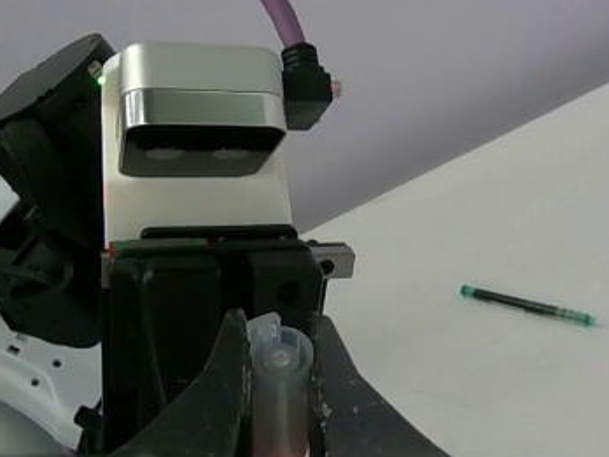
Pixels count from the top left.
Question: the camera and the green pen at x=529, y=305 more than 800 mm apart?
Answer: nope

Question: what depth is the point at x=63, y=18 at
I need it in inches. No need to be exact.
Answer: 24

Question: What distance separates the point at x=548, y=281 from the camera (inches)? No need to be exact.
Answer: 23

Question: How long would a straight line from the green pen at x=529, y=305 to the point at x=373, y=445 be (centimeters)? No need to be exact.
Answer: 52

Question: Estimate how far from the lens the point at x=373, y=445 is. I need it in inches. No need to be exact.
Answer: 3

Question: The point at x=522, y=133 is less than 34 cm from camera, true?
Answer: nope

